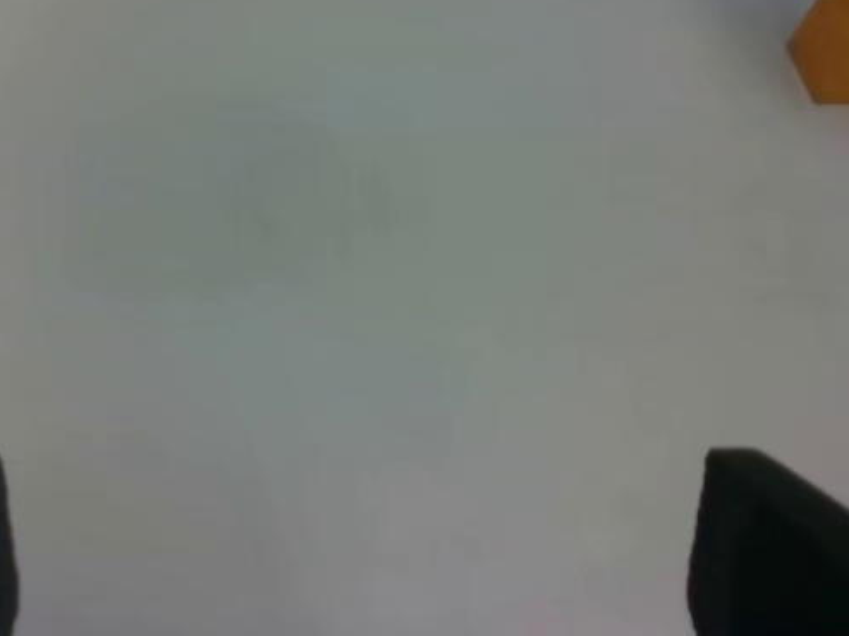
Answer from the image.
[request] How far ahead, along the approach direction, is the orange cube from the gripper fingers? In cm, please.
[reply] 37.1
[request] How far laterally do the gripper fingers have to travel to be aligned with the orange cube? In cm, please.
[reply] right by 22.6
